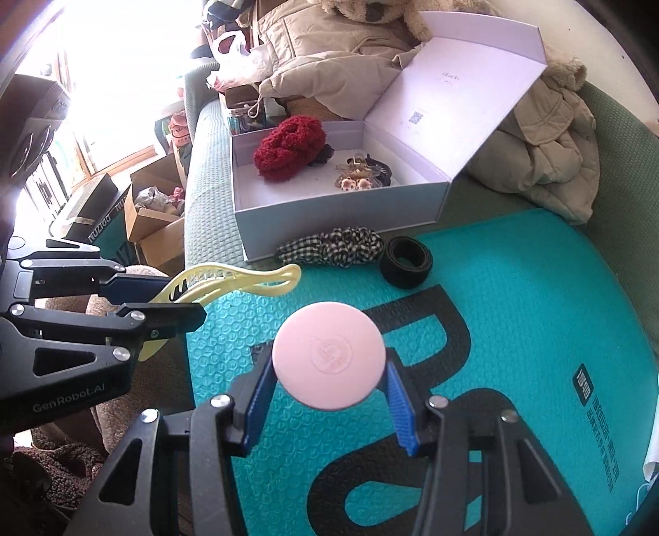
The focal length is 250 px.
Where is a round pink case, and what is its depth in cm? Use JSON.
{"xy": [330, 355], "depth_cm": 10.8}
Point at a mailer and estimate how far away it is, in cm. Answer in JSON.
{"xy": [515, 297], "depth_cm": 21.6}
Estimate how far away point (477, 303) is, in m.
0.213
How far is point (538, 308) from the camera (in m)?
0.207
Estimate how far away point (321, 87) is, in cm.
31.8
